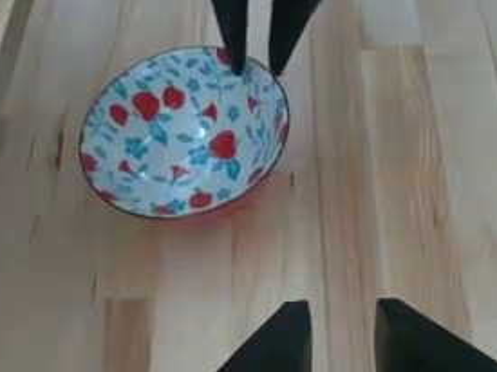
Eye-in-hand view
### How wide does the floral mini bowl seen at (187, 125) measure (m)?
Roughly 0.121 meters.

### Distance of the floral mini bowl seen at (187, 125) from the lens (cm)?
I'd say 37.7 centimeters.

